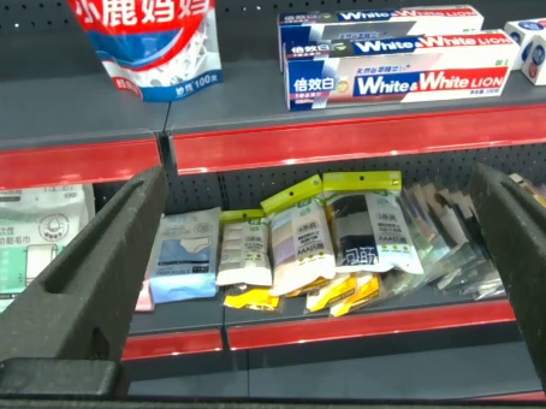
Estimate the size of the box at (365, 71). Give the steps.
Physical size ≈ 22.0 cm
Endpoints: (285, 78), (510, 61)
Size in the image = √((510 − 285)² + (78 − 61)²) = 226 px
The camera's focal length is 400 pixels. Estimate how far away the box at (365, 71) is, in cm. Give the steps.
Distance from the camera = focal length × physical size ÷ size in the image = 400 × 22.0 ÷ 226 = 38.9 cm
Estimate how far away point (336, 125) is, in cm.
38.8
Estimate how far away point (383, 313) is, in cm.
69.3
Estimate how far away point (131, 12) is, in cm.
37.5
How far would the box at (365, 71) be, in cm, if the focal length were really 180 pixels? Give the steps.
Distance from the camera = focal length × physical size ÷ size in the image = 180 × 22.0 ÷ 226 = 17.5 cm
